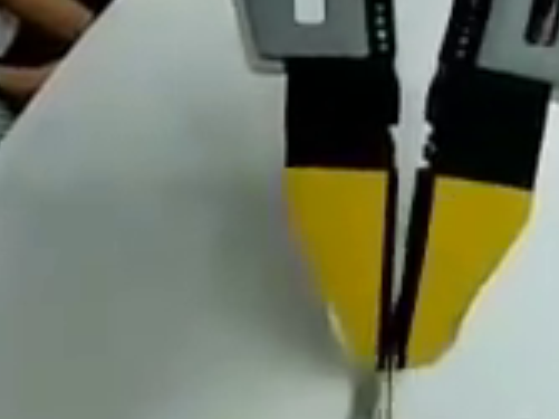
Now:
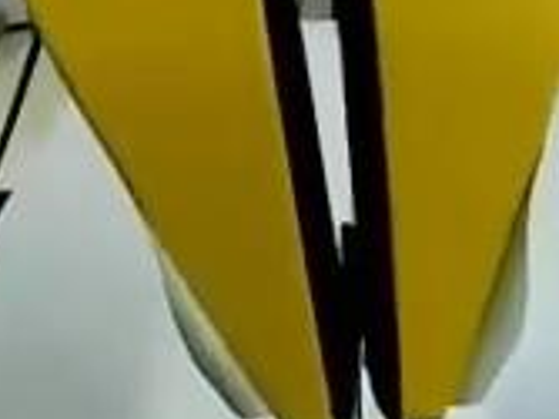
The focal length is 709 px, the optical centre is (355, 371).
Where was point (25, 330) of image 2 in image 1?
[116, 117]
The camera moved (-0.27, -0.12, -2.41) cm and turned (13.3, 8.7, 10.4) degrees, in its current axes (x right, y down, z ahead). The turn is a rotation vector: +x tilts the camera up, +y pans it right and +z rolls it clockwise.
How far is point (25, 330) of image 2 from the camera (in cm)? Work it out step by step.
In image 1: (116, 117)
Lens distortion: too large to triangulate
Depth by eye ≈ 24.6 cm
